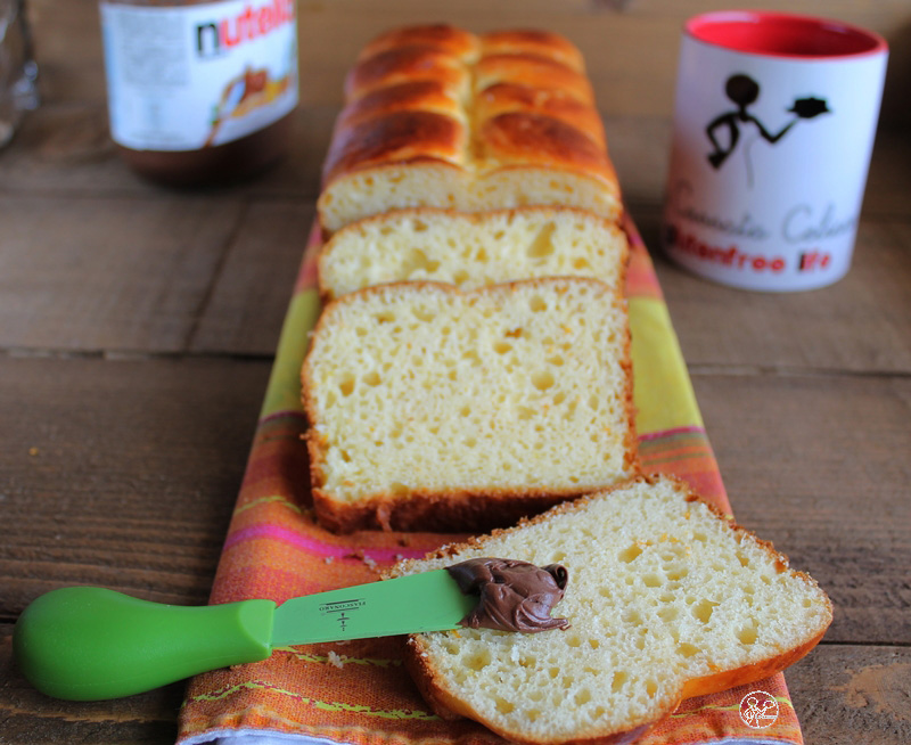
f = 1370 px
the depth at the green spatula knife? 39.3 cm
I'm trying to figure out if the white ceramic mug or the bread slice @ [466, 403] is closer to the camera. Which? The bread slice
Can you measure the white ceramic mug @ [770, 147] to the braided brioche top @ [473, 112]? 12.5 cm
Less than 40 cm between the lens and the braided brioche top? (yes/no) No
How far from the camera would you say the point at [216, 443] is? 49.4 cm
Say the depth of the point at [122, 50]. 60.7 cm
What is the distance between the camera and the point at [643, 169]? 70.2 cm
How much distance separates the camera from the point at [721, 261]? 58.3 cm
